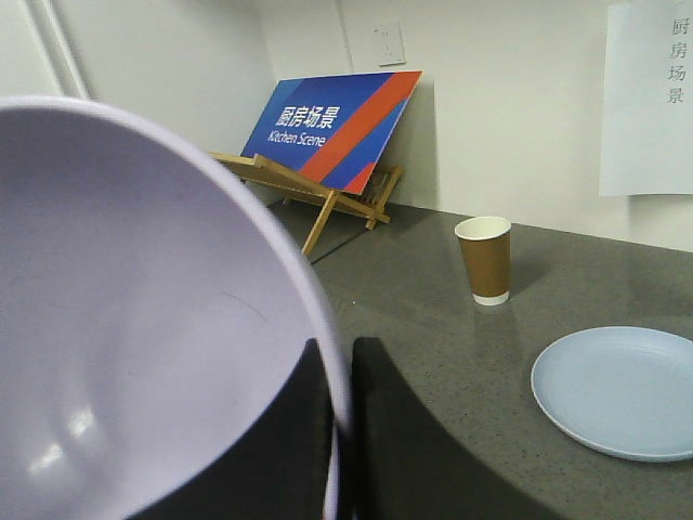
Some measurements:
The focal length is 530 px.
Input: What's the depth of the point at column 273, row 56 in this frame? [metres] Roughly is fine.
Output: 1.59 metres
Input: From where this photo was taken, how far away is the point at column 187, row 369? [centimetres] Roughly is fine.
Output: 17 centimetres
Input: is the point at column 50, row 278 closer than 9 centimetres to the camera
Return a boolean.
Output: false
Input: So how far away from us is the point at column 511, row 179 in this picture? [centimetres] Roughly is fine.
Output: 111 centimetres
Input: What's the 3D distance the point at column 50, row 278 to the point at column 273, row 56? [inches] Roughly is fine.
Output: 61 inches
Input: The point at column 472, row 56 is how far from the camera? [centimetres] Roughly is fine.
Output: 109 centimetres
